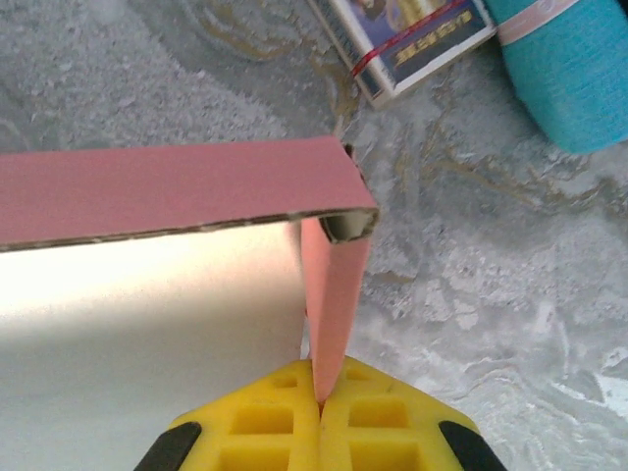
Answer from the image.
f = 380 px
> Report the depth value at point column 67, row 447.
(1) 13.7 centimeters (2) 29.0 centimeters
1
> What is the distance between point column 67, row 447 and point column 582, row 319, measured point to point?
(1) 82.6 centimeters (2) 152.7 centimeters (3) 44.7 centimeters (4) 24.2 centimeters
4
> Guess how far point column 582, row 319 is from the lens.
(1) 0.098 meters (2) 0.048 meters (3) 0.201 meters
3
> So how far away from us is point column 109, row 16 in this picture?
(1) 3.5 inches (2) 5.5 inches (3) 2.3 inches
2
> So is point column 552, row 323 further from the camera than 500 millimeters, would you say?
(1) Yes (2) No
2
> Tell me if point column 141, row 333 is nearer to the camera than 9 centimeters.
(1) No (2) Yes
1
